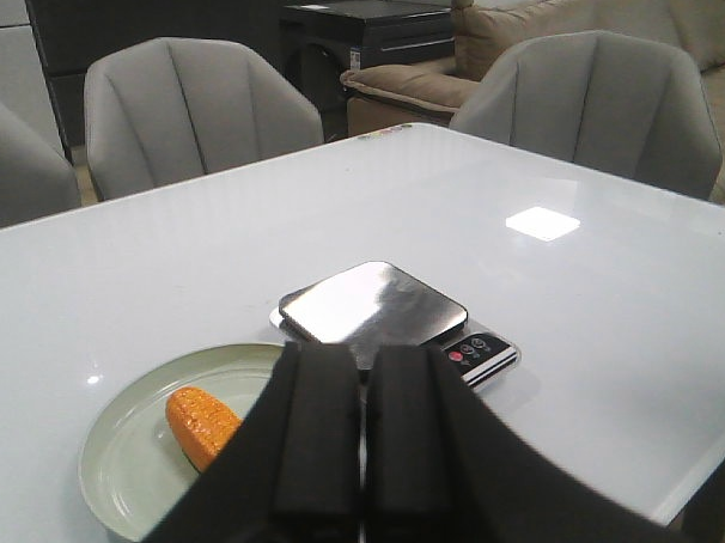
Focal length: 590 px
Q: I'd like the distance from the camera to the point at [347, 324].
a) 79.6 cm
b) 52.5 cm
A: b
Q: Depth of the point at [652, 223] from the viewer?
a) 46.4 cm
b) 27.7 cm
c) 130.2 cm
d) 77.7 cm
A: d
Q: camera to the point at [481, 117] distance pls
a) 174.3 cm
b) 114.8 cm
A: b
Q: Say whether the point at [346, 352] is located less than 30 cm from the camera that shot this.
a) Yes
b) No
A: a
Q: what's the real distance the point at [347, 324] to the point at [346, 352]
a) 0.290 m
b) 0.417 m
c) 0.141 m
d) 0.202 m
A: b
